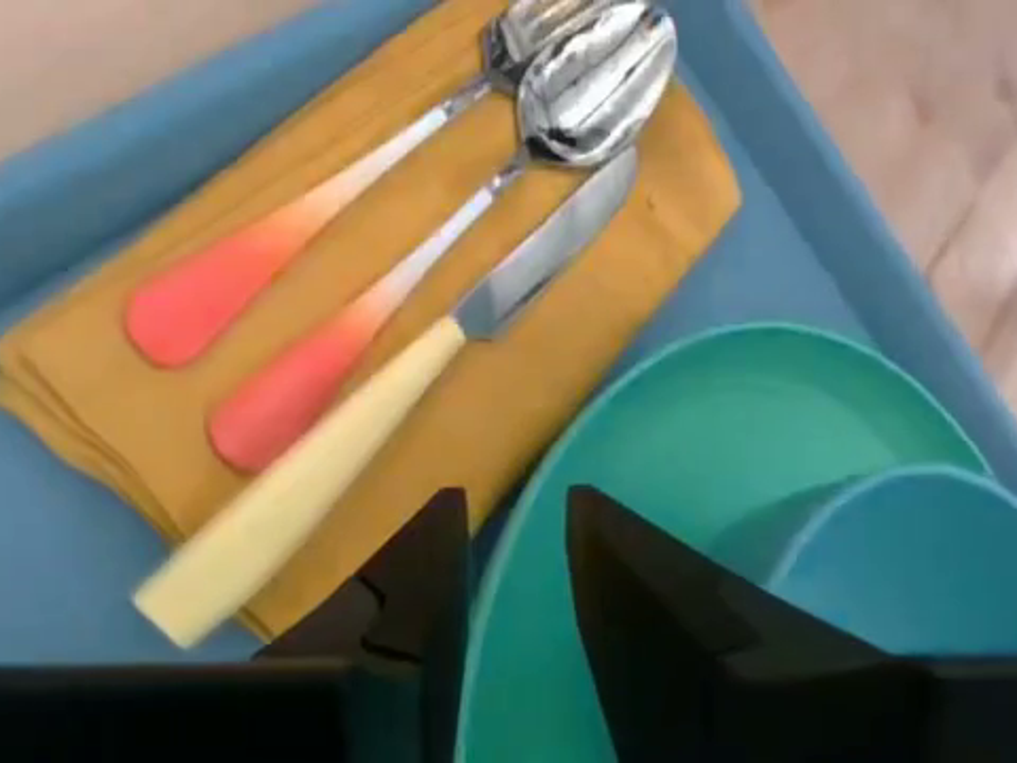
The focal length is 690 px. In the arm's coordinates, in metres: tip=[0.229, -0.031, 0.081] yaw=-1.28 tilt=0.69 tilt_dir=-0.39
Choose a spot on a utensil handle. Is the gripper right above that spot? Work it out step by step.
Utensil handle: at (251, 539)
Where the gripper would land: (348, 506)
Error right in the image ≈ -0.025 m
Error up in the image ≈ -0.007 m
Image right, in the arm's axes = (cos(yaw), sin(yaw)) = (cos(-1.28), sin(-1.28)) = (0.287, -0.958)
Image up, in the arm's axes = (-sin(yaw), cos(yaw)) = (0.958, 0.287)
Move = error right * image right + error up * image up = -0.025 * (0.287, -0.958) + (-0.007) * (0.958, 0.287) = (-0.014, 0.022) m
Target = tip + move = (0.229, -0.031) + (-0.014, 0.022) = (0.215, -0.009) m
Length of the move = sqrt((-0.014)^2 + 0.022^2) = 0.026 m
Lined up (within 0.02 m)? 0.026 >= 0.02, so no
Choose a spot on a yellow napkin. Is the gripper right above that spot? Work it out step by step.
Yellow napkin: at (117, 412)
Where the gripper would land: (348, 506)
Error right in the image ≈ -0.056 m
Error up in the image ≈ 0.022 m
Image right, in the arm's axes = (cos(yaw), sin(yaw)) = (cos(-1.28), sin(-1.28)) = (0.287, -0.958)
Image up, in the arm's axes = (-sin(yaw), cos(yaw)) = (0.958, 0.287)
Move = error right * image right + error up * image up = -0.056 * (0.287, -0.958) + 0.022 * (0.958, 0.287) = (0.005, 0.060) m
Target = tip + move = (0.229, -0.031) + (0.005, 0.060) = (0.234, 0.029) m
Length of the move = sqrt(0.005^2 + 0.060^2) = 0.060 m
Lined up (within 0.02 m)? 0.060 >= 0.02, so no
